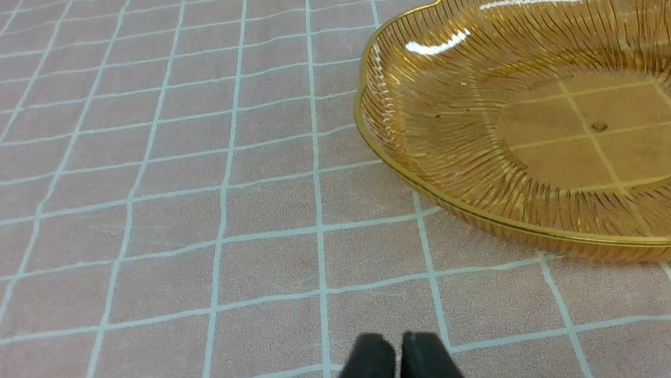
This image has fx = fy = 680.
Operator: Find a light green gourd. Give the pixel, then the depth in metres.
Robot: not visible
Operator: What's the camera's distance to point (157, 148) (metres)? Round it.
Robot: 0.40
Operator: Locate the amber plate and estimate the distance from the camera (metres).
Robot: (423, 161), 0.35 m
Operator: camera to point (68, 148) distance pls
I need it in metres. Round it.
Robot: 0.42
